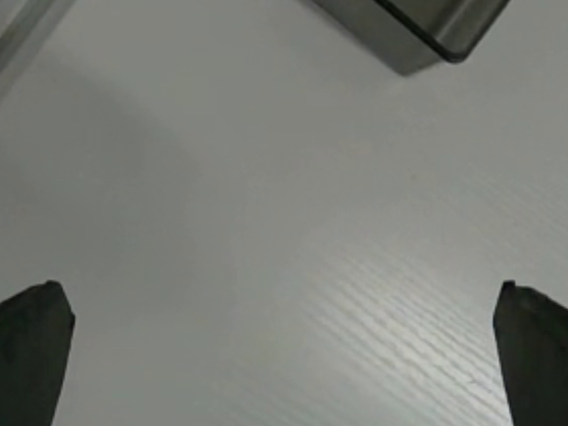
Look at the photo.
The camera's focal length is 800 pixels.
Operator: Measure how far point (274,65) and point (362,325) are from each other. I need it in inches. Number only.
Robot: 4.6
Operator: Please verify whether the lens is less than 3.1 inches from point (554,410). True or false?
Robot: false
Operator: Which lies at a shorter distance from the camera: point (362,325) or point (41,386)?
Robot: point (41,386)
